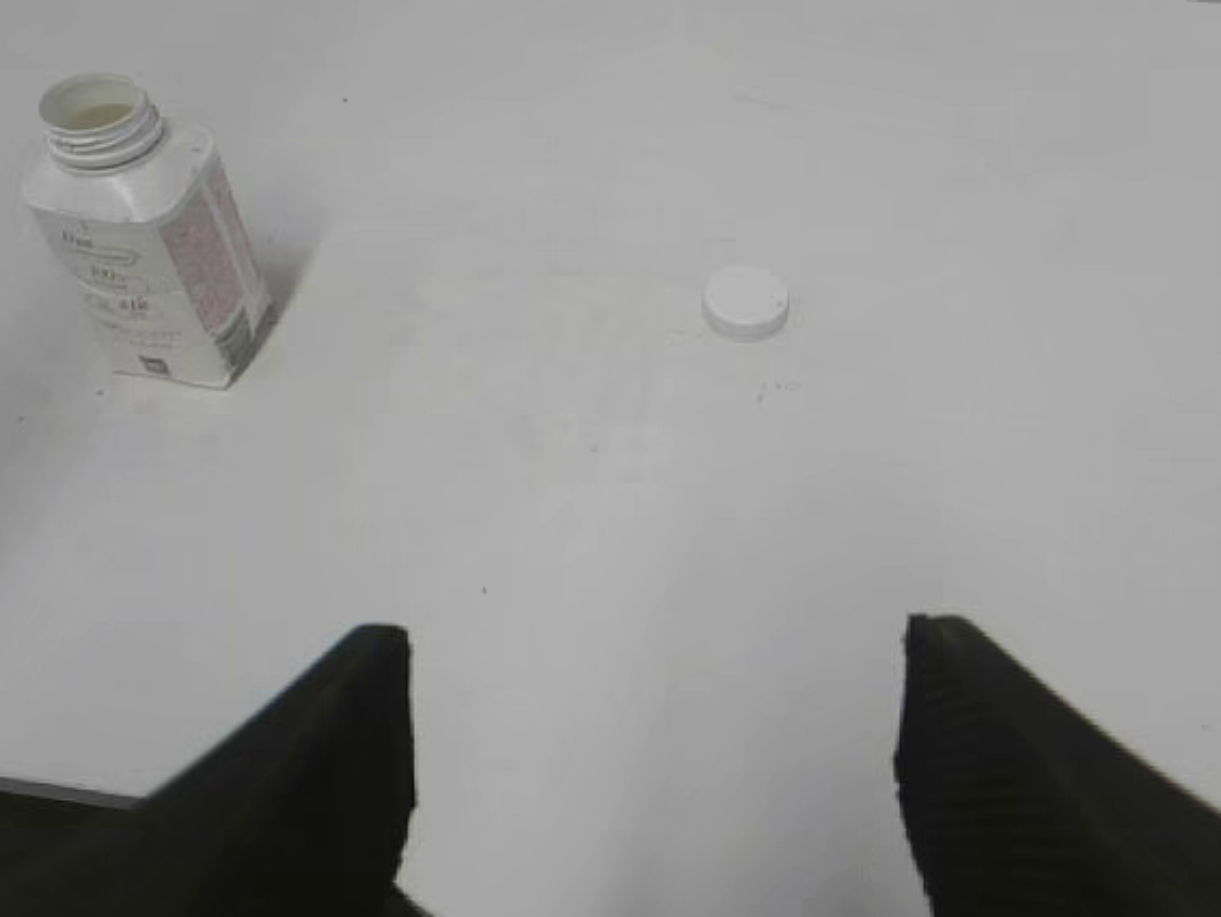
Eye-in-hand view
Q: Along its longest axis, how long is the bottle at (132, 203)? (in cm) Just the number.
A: 12.7
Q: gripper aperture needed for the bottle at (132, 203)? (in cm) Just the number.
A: 6.5
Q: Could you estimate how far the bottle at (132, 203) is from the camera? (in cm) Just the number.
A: 37.9
